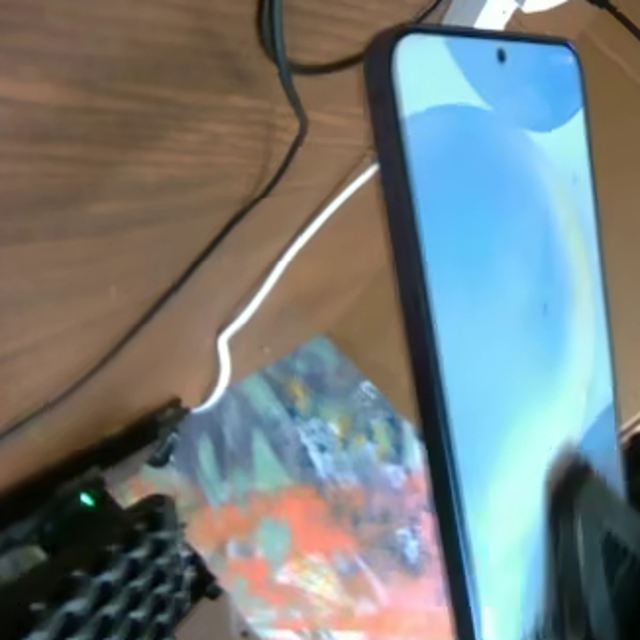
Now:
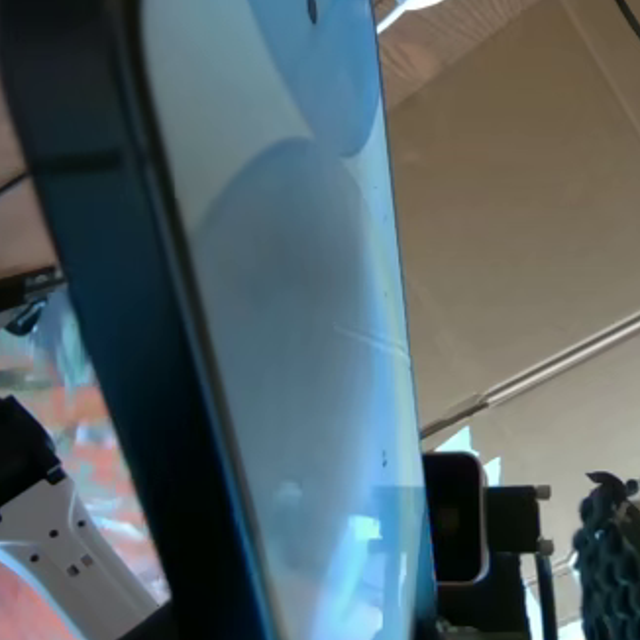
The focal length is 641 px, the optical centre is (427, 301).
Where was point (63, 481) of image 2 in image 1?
[221, 596]
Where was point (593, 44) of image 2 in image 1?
[636, 72]
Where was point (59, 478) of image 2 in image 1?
[217, 593]
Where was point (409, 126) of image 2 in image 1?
hidden
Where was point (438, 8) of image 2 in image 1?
hidden
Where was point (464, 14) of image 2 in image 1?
hidden
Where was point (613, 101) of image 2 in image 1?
out of view
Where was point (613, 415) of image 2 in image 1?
out of view
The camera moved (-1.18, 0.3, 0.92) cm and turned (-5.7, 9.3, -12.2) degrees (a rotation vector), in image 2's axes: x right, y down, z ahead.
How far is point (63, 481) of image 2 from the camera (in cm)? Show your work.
Match in image 1: (221, 596)
Lens distortion: small
Corrected for the turn = (221, 596) rotated by (5.7, -9.3, 12.2) degrees = (55, 479)
Shift in x = 55 - 63 = -8 px, too small to triangulate
Depth ~ 45.7 cm
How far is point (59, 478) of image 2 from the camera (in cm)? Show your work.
Match in image 1: (217, 593)
Lens distortion: small
Corrected for the turn = (217, 593) rotated by (5.7, -9.3, 12.2) degrees = (51, 475)
Shift in x = 51 - 59 = -8 px, too small to triangulate
Depth ~ 45.8 cm
